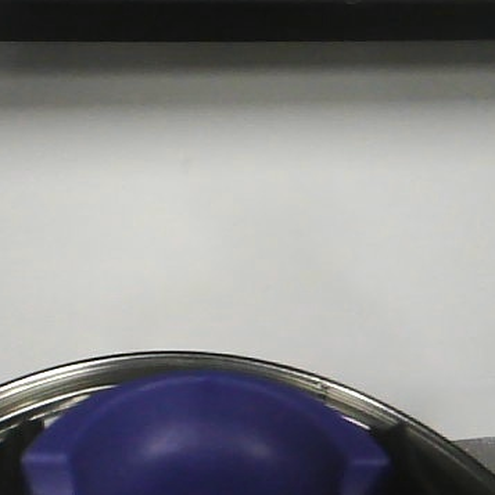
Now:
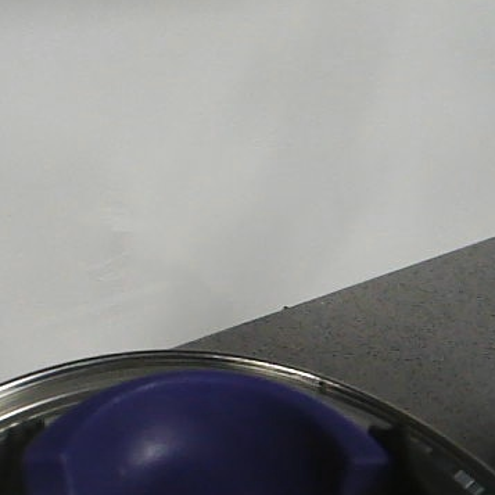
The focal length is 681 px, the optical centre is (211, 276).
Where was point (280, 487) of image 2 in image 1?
moved
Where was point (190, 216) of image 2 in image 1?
out of view
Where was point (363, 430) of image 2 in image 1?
on the gripper
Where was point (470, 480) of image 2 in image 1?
on the gripper
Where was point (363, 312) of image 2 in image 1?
out of view
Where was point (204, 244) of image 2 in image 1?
out of view
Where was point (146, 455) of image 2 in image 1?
moved
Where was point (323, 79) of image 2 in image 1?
out of view
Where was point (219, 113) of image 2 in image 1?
out of view
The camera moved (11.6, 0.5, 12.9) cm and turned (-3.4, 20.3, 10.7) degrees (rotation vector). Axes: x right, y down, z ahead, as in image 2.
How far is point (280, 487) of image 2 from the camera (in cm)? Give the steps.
In image 1: it moved, so can't triangulate
Depth by eye ≈ 11.0 cm
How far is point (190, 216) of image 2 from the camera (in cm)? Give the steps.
In image 1: out of view, so can't triangulate
Depth by eye ≈ 42.9 cm
